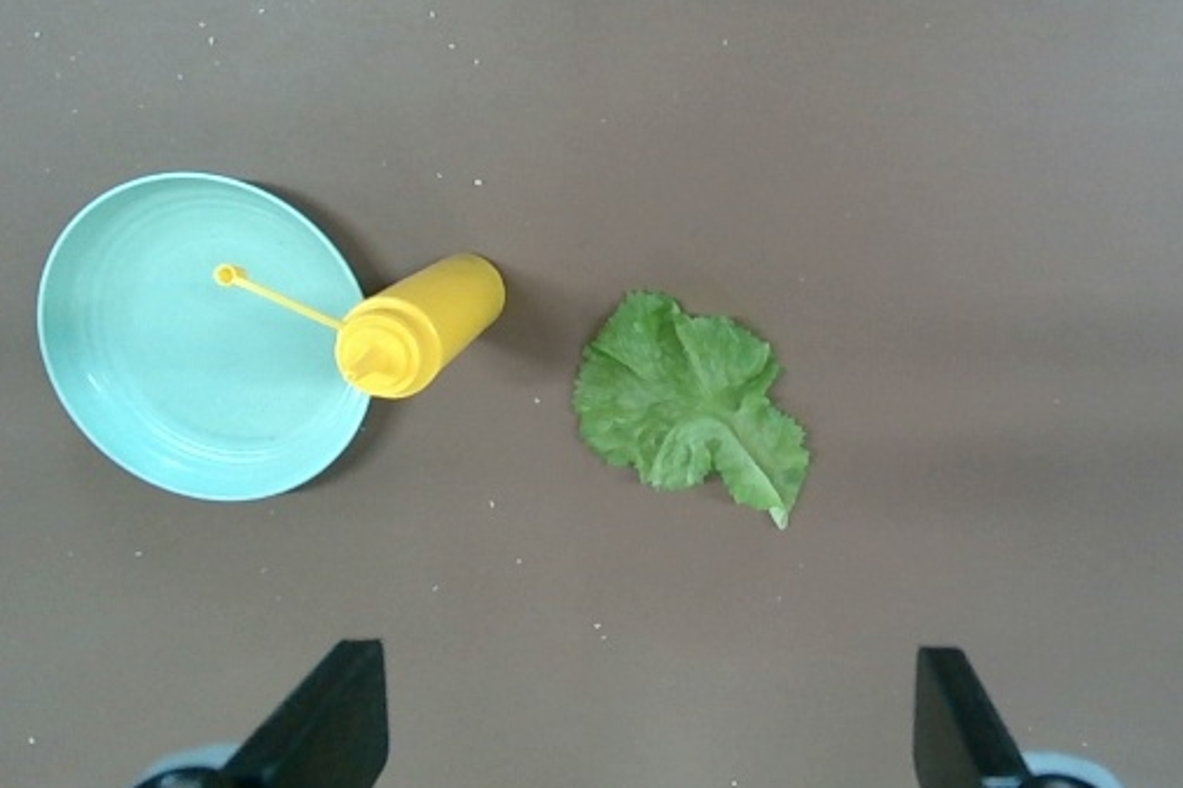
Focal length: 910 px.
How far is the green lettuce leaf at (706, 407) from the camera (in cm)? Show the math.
Physical size ≈ 14.3 cm
Edges: (583, 361), (802, 444)
Size in the image = √((802 - 583)² + (444 - 361)²) = 234 px
Distance from the camera = focal length · physical size / size in the image = 910 · 14.3 / 234 = 55.6 cm
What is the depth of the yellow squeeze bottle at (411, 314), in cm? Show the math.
Physical size ≈ 4.3 cm
Edges: (387, 288), (451, 356)
Size in the image = √((451 - 387)² + (356 - 288)²) = 93 px
Distance from the camera = focal length · physical size / size in the image = 910 · 4.3 / 93 = 42.1 cm
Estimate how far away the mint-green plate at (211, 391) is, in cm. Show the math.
Physical size ≈ 19.7 cm
Edges: (190, 174), (212, 498)
Size in the image = √((212 - 190)² + (498 - 174)²) = 325 px
Distance from the camera = focal length · physical size / size in the image = 910 · 19.7 / 325 = 55.2 cm
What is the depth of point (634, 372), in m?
0.546
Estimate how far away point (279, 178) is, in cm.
52.9
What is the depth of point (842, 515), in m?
0.575
